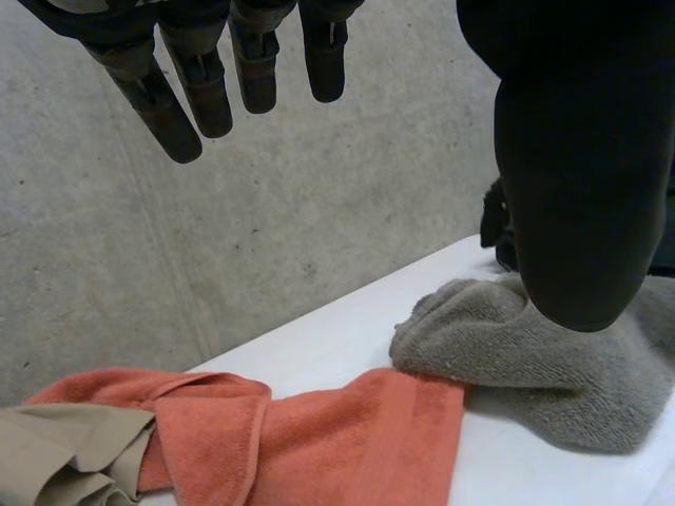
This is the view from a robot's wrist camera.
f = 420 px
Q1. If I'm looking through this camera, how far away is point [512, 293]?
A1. 39.4 centimetres

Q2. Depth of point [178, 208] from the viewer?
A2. 60.8 centimetres

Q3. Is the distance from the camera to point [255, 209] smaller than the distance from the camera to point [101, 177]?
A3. Nope

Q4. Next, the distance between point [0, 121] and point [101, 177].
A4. 12.0 centimetres

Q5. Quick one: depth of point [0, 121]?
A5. 49.2 centimetres

